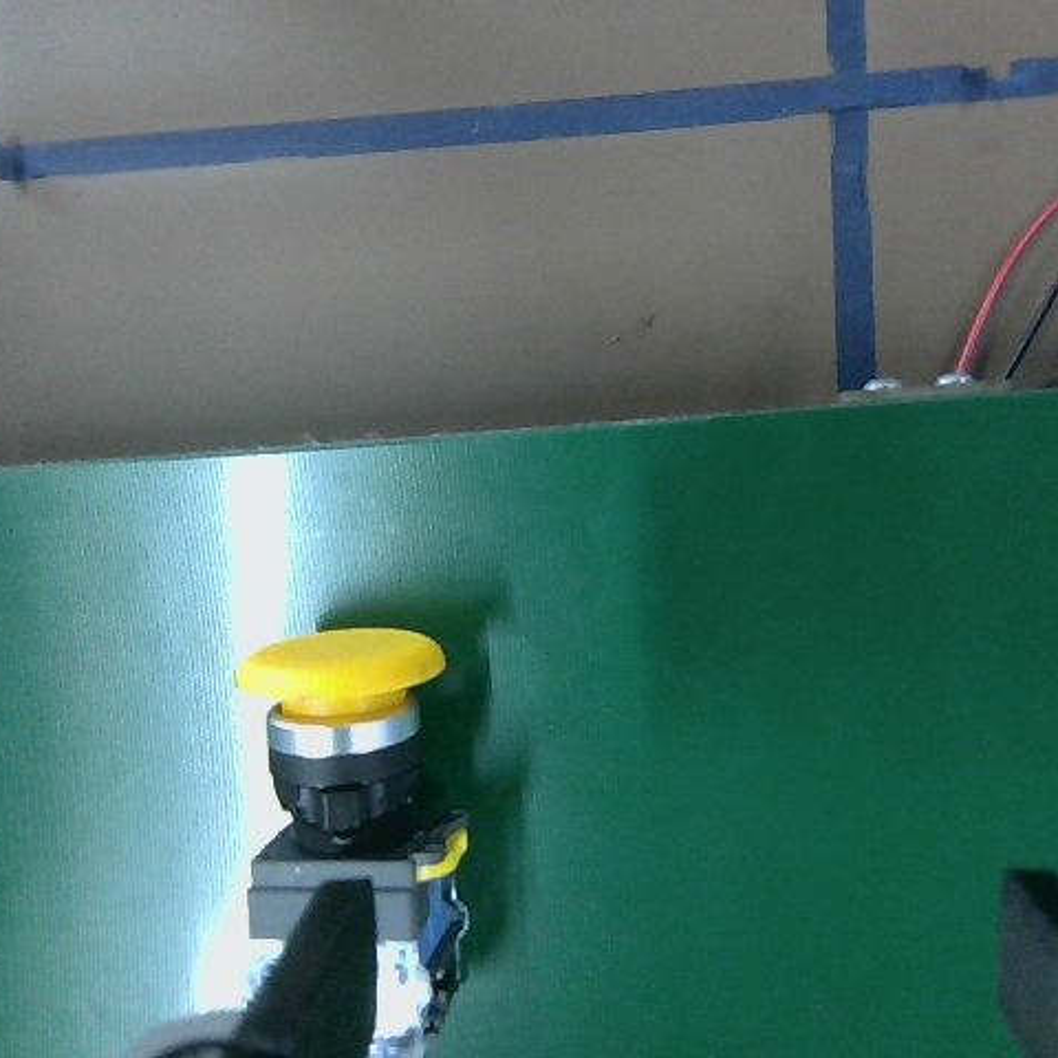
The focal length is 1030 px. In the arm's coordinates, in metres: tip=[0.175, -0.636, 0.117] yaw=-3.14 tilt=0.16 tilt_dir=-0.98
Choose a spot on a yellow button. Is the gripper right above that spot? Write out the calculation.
Yellow button: pixel (349, 673)
Going straight down, the gripper lands at: (687, 811)
Error right in the image ≈ -0.063 m
Error up in the image ≈ 0.032 m
Image right, in the arm's axes = (cos(yaw), sin(yaw)) = (cos(-3.14), sin(-3.14)) = (-1.000, -0.002)
Image up, in the arm's axes = (-sin(yaw), cos(yaw)) = (0.002, -1.000)
Move = error right × image right + error up × image up = -0.063 × (-1.000, -0.002) + 0.032 × (0.002, -1.000) = (0.063, -0.032) m
New position = tip + move = (0.175, -0.636) + (0.063, -0.032) = (0.238, -0.668) m
Length of the move = √(0.063² + (-0.032)²) = 0.071 m
Lined up (within 0.02 m)? 0.071 ≥ 0.02, so no
